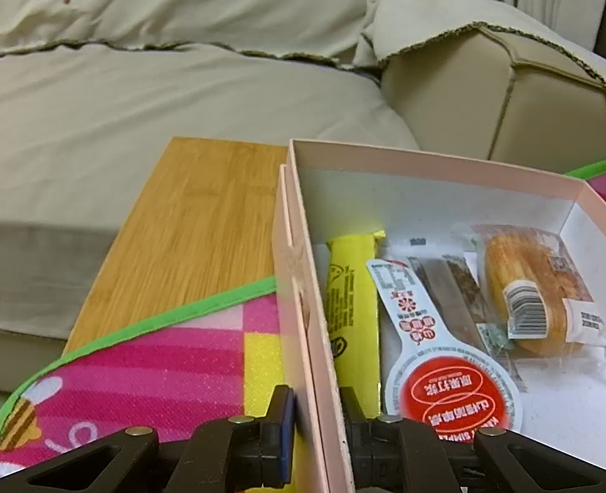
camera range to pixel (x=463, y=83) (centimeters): 47.9
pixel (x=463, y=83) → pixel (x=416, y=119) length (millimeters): 154
